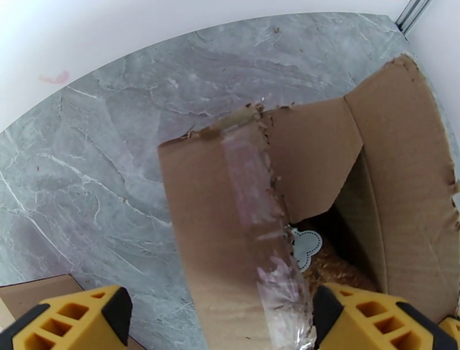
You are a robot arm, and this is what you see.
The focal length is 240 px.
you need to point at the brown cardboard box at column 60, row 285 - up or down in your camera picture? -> down
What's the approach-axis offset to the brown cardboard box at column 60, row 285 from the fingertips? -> 9.9 centimetres
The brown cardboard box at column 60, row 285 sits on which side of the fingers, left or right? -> left
